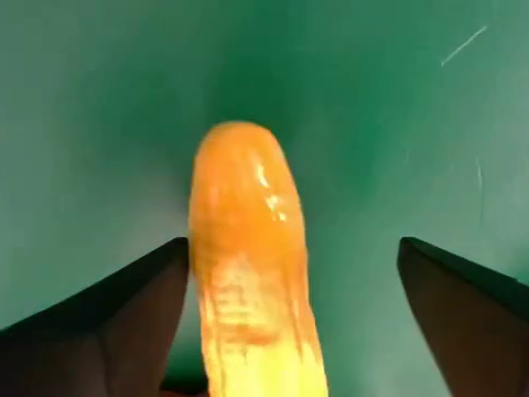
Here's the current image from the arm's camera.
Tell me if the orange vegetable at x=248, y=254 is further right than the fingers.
No

